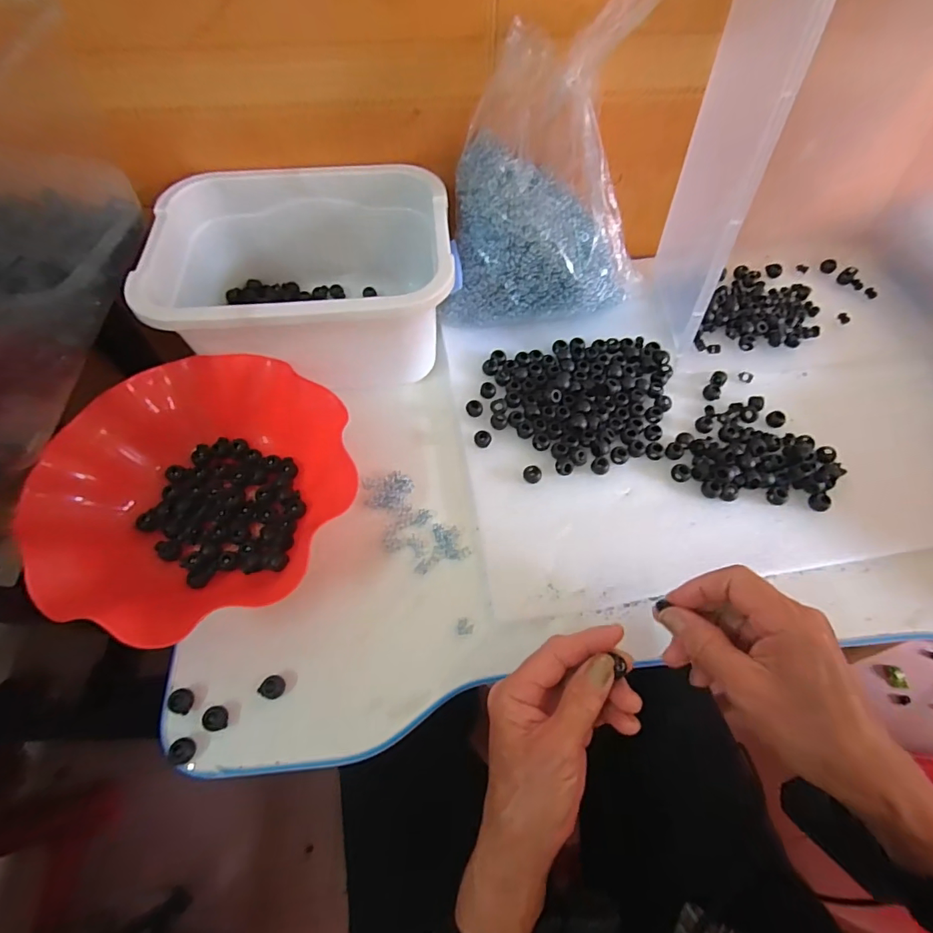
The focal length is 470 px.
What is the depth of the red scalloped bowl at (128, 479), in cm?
37.0
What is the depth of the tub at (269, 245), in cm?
43.8
